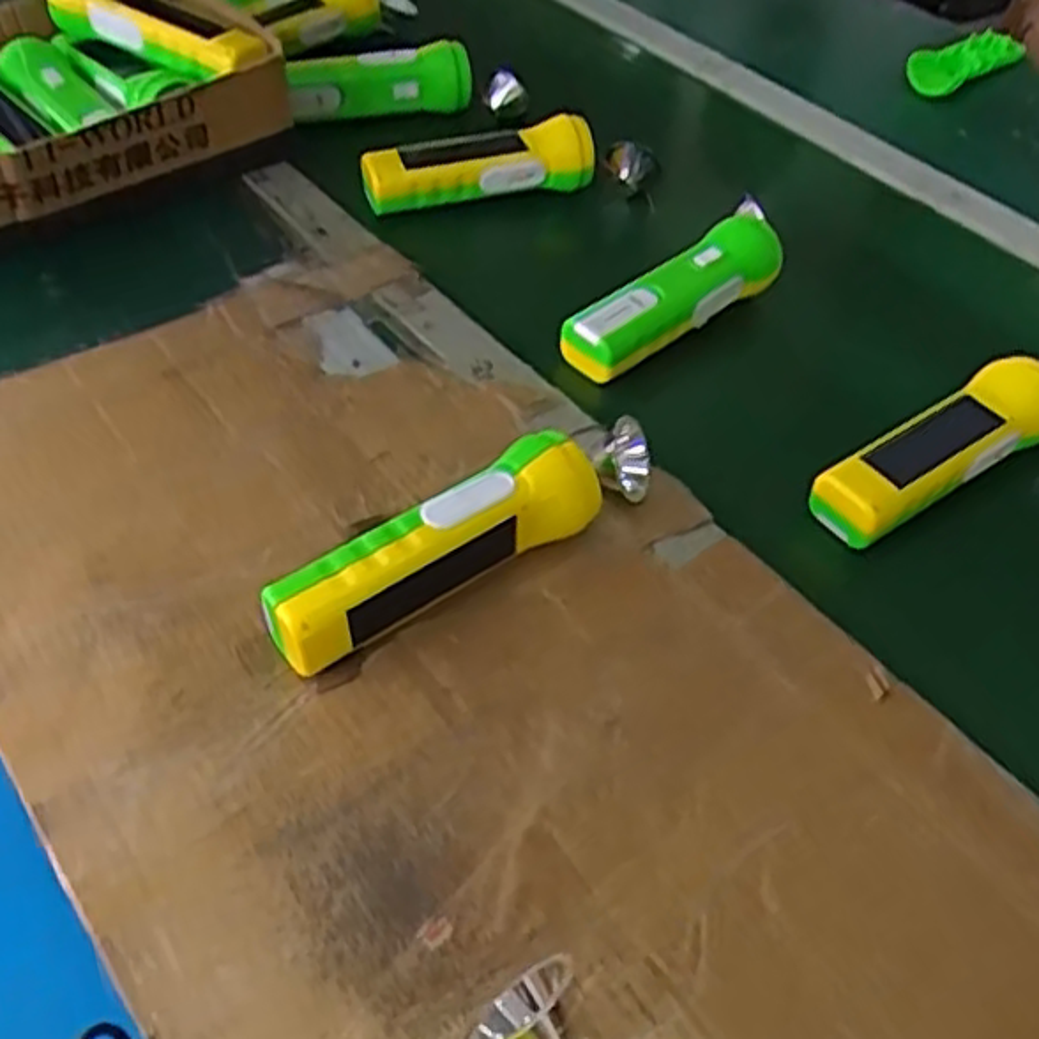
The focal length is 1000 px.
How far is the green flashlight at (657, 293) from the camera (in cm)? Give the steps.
Opposite edges: (572, 368), (774, 230)
Actual span ≈ 15.9 cm
Span in pixels = √((774 - 572)² + (368 - 230)²) = 245 px
Depth = focal length · actual span / span in pixels = 1000 · 15.9 / 245 = 64.9 cm
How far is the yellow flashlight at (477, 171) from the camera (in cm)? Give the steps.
Opposite edges: (364, 194), (596, 147)
Actual span ≈ 17.6 cm
Span in pixels = √((596 - 364)² + (194 - 147)²) = 237 px
Depth = focal length · actual span / span in pixels = 1000 · 17.6 / 237 = 74.3 cm
